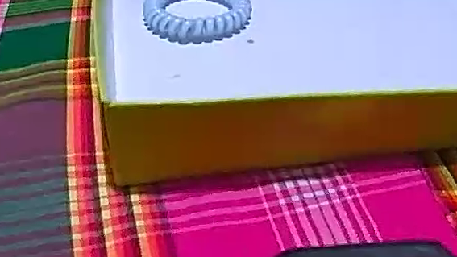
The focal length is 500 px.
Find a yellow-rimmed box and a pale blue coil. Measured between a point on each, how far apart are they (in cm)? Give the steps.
Yellow-rimmed box: at (361, 52), depth ≈ 22.3 cm
Pale blue coil: at (173, 26), depth ≈ 21.5 cm
Gap in the image plane ≈ 8.8 cm
Depth gap = 22.3 - 21.5 = 0.8 cm
Straight-line distance = sqrt(gap in the image plane^2 + depth gap^2) = sqrt(8.8^2 + 0.8^2) = 8.8 cm
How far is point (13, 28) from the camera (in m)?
0.223
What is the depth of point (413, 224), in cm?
16.2
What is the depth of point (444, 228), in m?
0.161
